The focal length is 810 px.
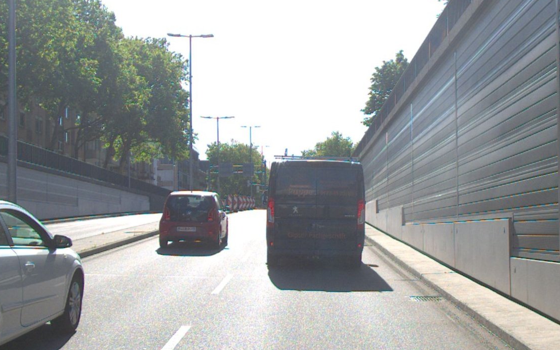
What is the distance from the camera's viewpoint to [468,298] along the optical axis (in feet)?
36.8

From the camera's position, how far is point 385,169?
91.9 feet

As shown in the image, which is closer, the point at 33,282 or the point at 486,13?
the point at 33,282

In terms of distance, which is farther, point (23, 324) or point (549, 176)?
point (549, 176)

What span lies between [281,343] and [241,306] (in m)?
2.67

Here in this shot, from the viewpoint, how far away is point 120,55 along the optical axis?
71587mm

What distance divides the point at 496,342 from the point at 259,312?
131 inches

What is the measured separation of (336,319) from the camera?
10.2 metres

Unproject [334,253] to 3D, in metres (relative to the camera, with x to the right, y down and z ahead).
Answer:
(1.08, 1.49, 15.94)

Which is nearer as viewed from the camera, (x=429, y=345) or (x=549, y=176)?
(x=429, y=345)

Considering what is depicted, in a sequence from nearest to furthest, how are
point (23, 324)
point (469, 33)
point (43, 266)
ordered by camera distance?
point (23, 324) → point (43, 266) → point (469, 33)

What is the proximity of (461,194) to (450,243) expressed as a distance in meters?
1.26

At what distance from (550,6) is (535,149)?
168 cm

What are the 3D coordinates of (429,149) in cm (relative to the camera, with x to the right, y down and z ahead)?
(341, -56, 1829)

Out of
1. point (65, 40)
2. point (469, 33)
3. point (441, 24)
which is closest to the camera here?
point (469, 33)

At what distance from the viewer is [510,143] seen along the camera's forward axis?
36.1 ft

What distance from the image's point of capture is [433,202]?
17.8 metres

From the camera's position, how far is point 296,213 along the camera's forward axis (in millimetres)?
16031

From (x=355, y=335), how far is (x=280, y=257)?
8.04 m

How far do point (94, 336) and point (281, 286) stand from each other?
17.5ft

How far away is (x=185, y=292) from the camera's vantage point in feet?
41.2

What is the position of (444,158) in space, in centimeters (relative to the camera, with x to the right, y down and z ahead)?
(333, -32, 1625)

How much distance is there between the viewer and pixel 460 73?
47.9 feet
